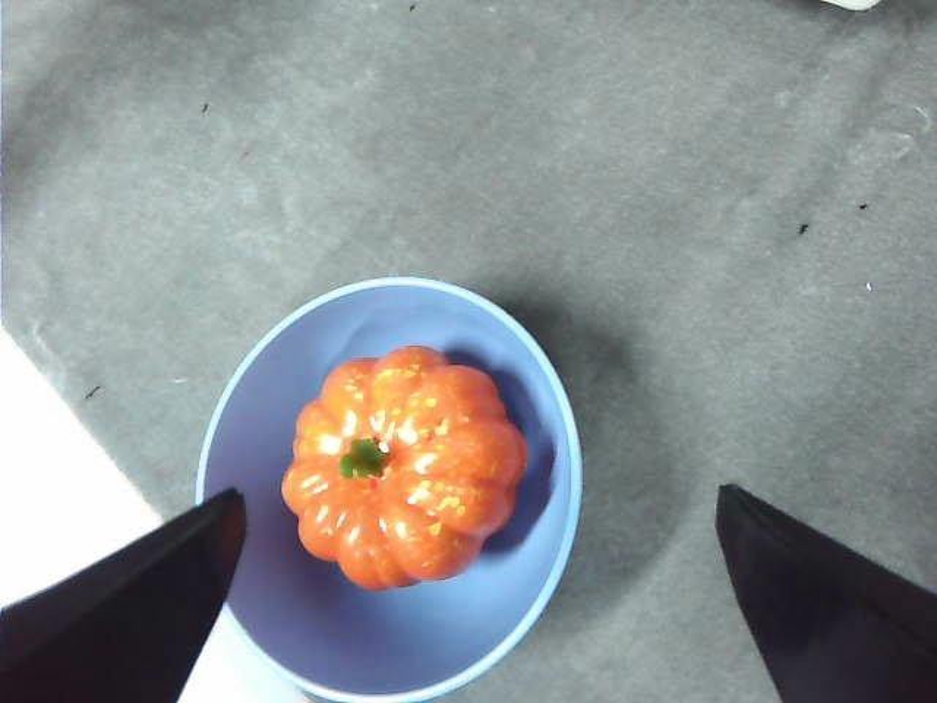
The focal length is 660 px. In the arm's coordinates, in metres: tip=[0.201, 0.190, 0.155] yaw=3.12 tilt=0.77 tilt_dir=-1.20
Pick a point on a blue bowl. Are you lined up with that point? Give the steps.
Blue bowl: at (349, 643)
Spot straight below the gripper: (571, 532)
Gap right in the image ≈ -0.082 m
Gap up in the image ≈ -0.034 m
Image right, in the arm's axes = (cos(yaw), sin(yaw)) = (cos(3.12), sin(3.12)) = (-1.000, 0.022)
Image up, in the arm's axes = (-sin(yaw), cos(yaw)) = (-0.022, -1.000)
Move = gap right × image right + gap up × image up = -0.082 × (-1.000, 0.022) + (-0.034) × (-0.022, -1.000) = (0.083, 0.032) m
New position = tip + move = (0.201, 0.190) + (0.083, 0.032) = (0.284, 0.222) m
Length of the move = √(0.083² + 0.032²) = 0.089 m
Lined up (within 0.02 m)? 0.089 ≥ 0.02, so no
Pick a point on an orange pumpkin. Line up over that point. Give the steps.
Orange pumpkin: at (404, 472)
Spot straight below the gripper: (571, 532)
Gap right in the image ≈ -0.051 m
Gap up in the image ≈ 0.019 m
Image right, in the arm's axes = (cos(yaw), sin(yaw)) = (cos(3.12), sin(3.12)) = (-1.000, 0.022)
Image up, in the arm's axes = (-sin(yaw), cos(yaw)) = (-0.022, -1.000)
Move = gap right × image right + gap up × image up = -0.051 × (-1.000, 0.022) + 0.019 × (-0.022, -1.000) = (0.051, -0.020) m
New position = tip + move = (0.201, 0.190) + (0.051, -0.020) = (0.252, 0.170) m
Length of the move = √(0.051² + (-0.020)²) = 0.055 m
Already lined up (within 0.02 m)? 0.055 ≥ 0.02, so no
